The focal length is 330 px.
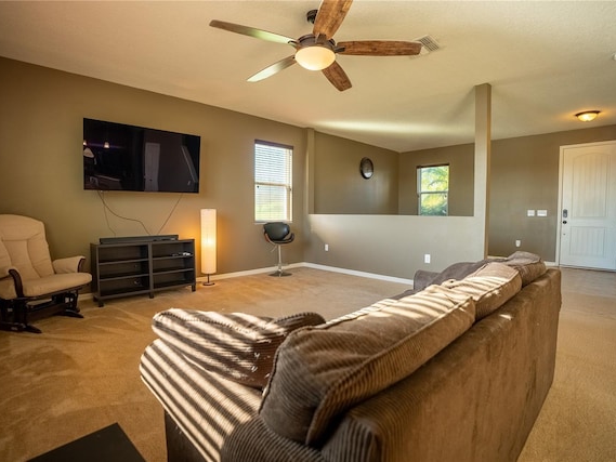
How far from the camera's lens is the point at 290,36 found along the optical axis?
2.96 metres

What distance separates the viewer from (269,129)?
5.56 m

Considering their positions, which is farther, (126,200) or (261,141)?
(261,141)

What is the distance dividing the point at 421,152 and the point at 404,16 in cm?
587

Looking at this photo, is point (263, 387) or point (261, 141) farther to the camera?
point (261, 141)

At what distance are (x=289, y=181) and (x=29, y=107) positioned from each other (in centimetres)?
363

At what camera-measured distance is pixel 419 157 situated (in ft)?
26.6

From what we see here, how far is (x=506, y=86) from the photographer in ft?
13.0

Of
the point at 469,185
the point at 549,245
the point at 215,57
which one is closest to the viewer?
the point at 215,57

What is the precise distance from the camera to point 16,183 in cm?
341

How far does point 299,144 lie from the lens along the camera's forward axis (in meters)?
6.06

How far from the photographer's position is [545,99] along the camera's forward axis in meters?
4.36

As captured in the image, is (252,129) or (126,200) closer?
(126,200)

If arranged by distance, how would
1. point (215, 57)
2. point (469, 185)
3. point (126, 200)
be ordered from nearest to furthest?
point (215, 57)
point (126, 200)
point (469, 185)

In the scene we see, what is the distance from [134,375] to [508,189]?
7.17 meters

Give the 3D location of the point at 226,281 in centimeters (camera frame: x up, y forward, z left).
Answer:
(-75, 484, 120)

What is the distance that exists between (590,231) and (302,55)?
611 centimetres

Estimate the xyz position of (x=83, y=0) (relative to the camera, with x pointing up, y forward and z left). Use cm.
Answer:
(168, 237, 163)

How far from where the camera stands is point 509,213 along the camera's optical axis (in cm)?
668

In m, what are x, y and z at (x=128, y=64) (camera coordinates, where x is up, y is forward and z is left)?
(1.75, 3.43, 1.89)

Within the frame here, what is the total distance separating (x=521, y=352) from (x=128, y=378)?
2.18 metres

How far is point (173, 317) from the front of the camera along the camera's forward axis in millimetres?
1056

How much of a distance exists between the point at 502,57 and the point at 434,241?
2.31 m
